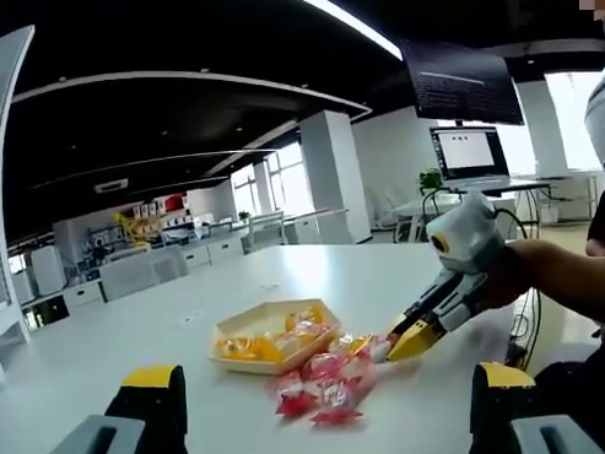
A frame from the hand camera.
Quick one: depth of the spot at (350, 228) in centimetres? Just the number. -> 425.5
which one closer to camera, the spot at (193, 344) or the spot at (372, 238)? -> spot at (193, 344)
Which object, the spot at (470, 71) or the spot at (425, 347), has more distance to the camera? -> spot at (470, 71)
